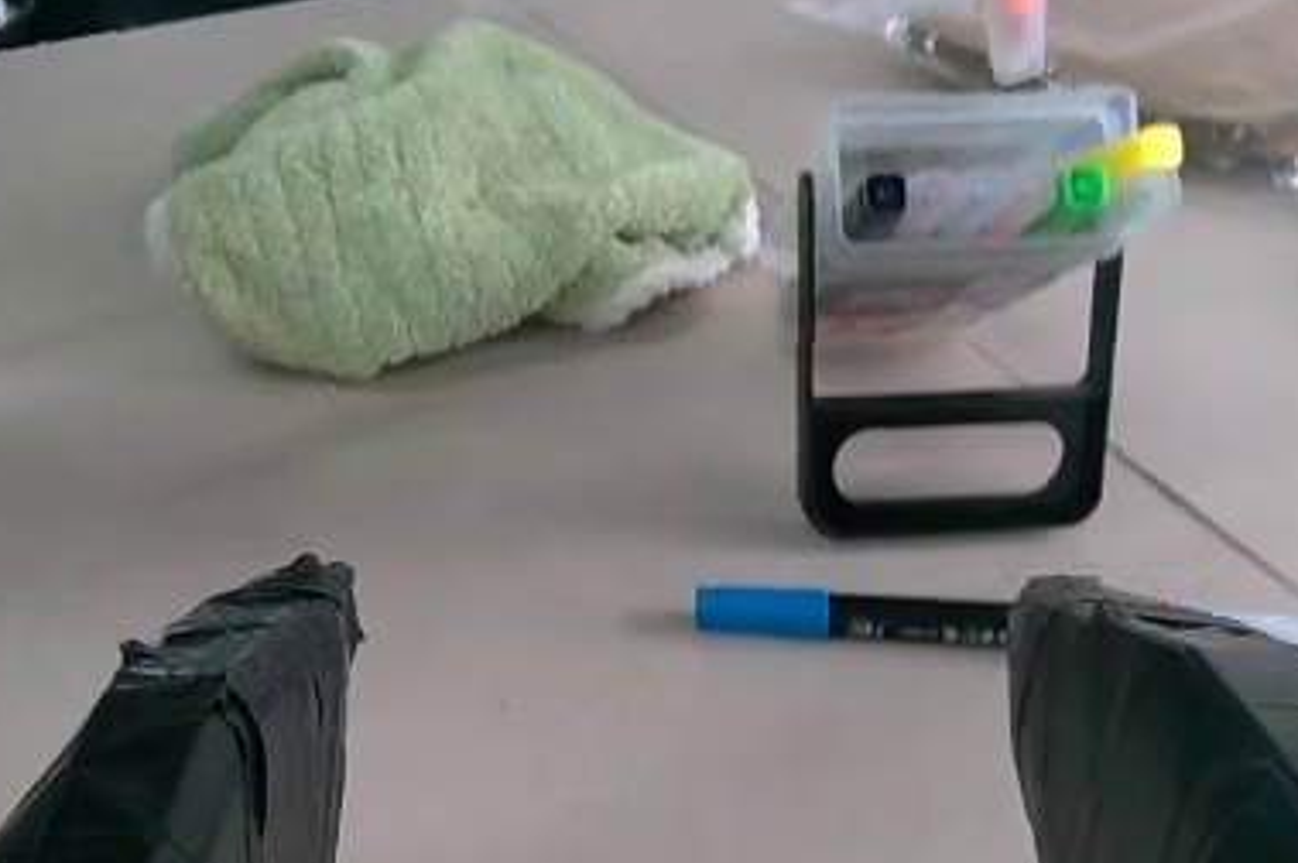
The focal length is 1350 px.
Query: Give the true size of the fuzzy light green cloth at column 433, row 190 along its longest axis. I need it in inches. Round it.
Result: Roughly 7 inches.
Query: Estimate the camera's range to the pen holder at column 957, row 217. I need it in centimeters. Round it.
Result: Roughly 29 centimeters.
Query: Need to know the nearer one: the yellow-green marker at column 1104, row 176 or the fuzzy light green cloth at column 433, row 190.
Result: The yellow-green marker.
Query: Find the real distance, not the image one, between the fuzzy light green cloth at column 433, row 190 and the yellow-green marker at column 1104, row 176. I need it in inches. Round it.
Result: Roughly 8 inches.
